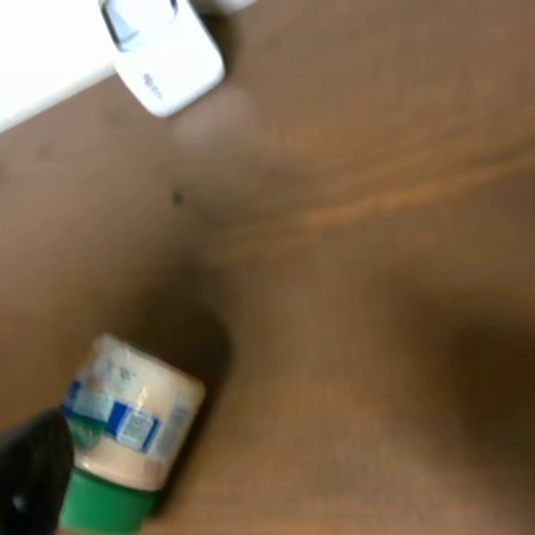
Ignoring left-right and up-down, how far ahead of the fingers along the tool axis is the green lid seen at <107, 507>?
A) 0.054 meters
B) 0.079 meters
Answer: B) 0.079 meters
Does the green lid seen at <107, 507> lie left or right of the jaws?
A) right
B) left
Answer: B) left
